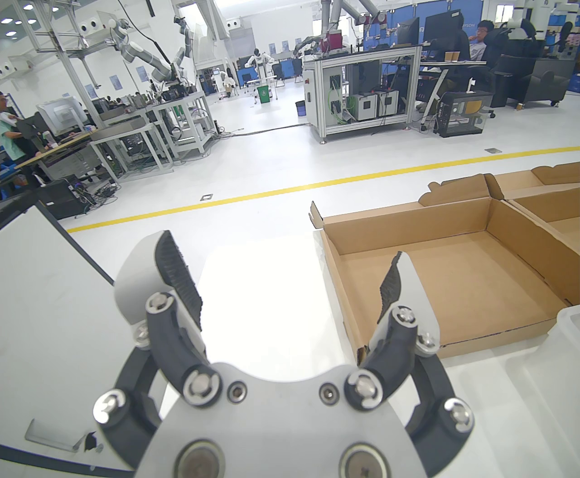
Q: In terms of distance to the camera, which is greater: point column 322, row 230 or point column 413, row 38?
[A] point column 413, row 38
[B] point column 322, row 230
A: [A] point column 413, row 38
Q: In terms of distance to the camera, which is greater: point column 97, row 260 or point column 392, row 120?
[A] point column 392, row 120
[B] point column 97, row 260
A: [A] point column 392, row 120
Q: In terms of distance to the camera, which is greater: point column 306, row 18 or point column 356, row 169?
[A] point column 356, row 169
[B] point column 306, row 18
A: [B] point column 306, row 18
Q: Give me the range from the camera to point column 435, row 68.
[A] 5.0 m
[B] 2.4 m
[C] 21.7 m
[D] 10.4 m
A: [B] 2.4 m
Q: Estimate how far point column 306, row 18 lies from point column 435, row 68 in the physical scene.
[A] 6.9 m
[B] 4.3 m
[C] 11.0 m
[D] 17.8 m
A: [B] 4.3 m
